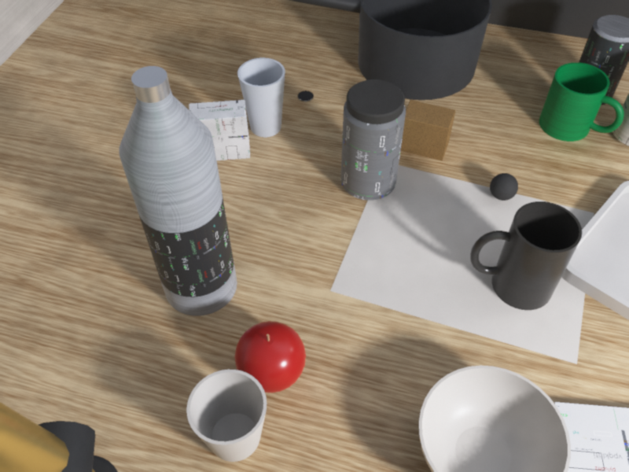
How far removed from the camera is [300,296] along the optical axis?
775mm

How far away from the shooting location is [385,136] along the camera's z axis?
0.778 meters

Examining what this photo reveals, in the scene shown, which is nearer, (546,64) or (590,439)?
(590,439)

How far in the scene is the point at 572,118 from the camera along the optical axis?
2.992 feet

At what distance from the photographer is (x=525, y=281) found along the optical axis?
720 millimetres

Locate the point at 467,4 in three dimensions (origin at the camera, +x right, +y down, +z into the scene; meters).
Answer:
(0.249, -0.377, 1.042)

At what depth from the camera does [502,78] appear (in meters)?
1.040

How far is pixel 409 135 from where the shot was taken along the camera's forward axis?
2.972 feet

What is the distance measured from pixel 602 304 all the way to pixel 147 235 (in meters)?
0.535

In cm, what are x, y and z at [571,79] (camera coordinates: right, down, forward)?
(37.9, -23.1, 94.4)

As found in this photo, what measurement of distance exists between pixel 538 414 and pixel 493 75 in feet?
1.967

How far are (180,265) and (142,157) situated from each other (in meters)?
0.148

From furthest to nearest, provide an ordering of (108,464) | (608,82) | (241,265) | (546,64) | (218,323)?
1. (546,64)
2. (608,82)
3. (241,265)
4. (218,323)
5. (108,464)

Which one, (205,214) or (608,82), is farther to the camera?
(608,82)

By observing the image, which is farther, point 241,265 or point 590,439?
point 241,265

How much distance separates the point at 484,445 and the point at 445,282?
20.6cm

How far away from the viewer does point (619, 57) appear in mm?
921

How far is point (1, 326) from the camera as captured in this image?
0.750 meters

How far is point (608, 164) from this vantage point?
914 mm

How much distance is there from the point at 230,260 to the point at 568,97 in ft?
1.725

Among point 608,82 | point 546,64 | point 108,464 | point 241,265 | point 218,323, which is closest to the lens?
point 108,464

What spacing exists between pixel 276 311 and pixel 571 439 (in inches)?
13.65

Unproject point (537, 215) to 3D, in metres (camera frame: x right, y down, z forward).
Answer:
(0.255, -0.024, 0.733)
